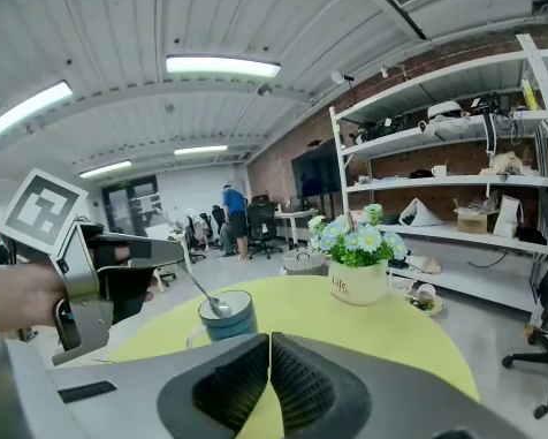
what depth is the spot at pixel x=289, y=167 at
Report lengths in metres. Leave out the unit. 4.41
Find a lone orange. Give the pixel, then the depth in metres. Not found
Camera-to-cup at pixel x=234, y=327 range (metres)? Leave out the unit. 0.20
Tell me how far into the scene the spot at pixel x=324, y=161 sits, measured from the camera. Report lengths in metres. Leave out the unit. 2.72
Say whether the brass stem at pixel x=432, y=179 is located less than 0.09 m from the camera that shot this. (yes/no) Brass stem not found
